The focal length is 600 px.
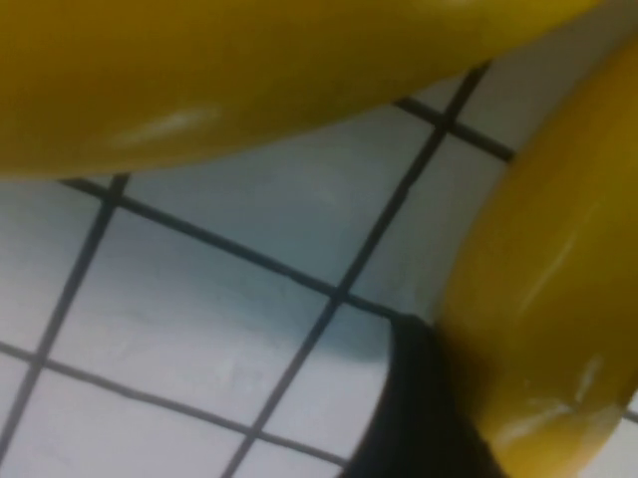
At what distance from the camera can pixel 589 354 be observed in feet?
0.30

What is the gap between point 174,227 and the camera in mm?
117

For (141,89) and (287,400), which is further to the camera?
(287,400)

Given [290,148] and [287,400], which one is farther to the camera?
[287,400]

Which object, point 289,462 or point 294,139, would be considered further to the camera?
point 289,462

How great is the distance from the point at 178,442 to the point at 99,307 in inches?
1.47

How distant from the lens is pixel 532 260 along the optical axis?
90mm

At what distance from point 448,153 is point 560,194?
3.1 cm

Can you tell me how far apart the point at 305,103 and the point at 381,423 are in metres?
0.04

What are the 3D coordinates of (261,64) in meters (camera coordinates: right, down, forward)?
(-0.007, -0.025, 0.079)

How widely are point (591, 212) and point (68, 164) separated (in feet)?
0.24

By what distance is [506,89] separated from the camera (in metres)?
0.11

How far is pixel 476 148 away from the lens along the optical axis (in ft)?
0.38

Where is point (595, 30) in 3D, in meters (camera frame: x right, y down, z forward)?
(0.050, -0.040, 0.109)

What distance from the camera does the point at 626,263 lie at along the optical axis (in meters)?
0.09

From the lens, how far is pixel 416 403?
0.08 m

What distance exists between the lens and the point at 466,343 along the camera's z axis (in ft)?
0.33

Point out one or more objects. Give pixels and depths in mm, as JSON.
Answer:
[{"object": "short banana", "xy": [558, 299], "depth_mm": 90}, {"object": "long banana", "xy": [249, 70], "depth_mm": 79}]
